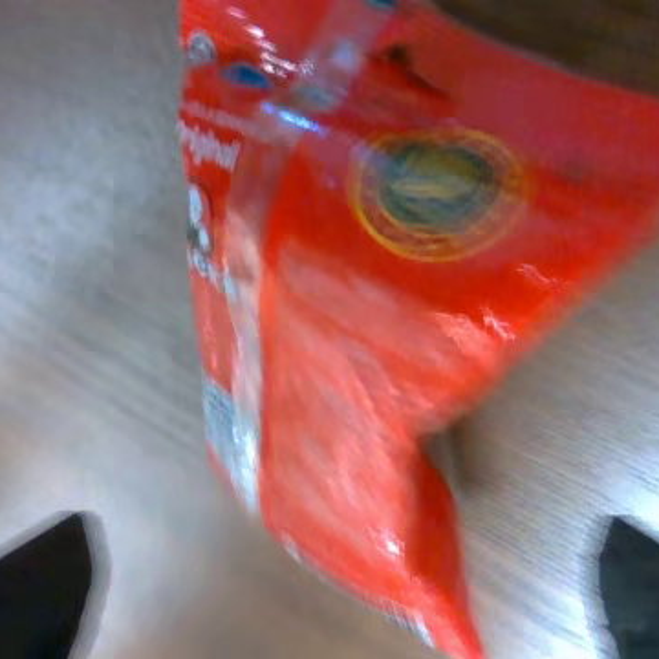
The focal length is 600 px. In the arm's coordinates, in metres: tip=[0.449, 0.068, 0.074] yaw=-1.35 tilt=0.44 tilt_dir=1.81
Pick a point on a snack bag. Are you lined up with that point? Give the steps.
Snack bag: at (431, 182)
Going straight down, the gripper lands at: (390, 469)
Offset right in the image ≈ -0.001 m
Offset up in the image ≈ 0.051 m
Image right, in the arm's axes = (cos(yaw), sin(yaw)) = (cos(-1.35), sin(-1.35)) = (0.219, -0.976)
Image up, in the arm's axes = (-sin(yaw), cos(yaw)) = (0.976, 0.219)
Move = offset right × image right + offset up × image up = -0.001 × (0.219, -0.976) + 0.051 × (0.976, 0.219) = (0.050, 0.012) m
Goal = tip + move = (0.449, 0.068) + (0.050, 0.012) = (0.499, 0.080) m
Distance to move = √(0.050² + 0.012²) = 0.051 m
Lined up (within 0.02 m)? 0.051 ≥ 0.02, so no
